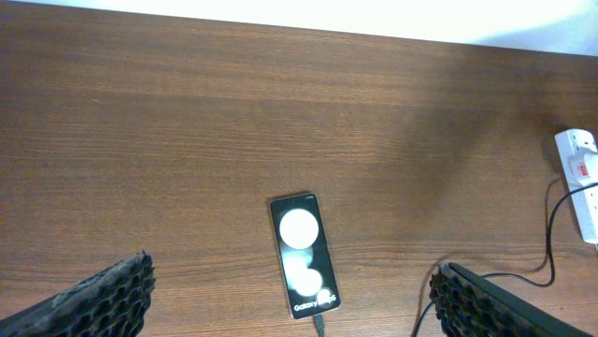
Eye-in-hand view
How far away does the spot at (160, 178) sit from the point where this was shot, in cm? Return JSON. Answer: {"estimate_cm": 43.3}
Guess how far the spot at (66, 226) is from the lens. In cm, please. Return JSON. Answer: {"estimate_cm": 39.4}
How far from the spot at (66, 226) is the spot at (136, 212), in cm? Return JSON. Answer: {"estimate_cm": 8.6}
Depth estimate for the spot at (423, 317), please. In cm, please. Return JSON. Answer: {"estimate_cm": 44.6}
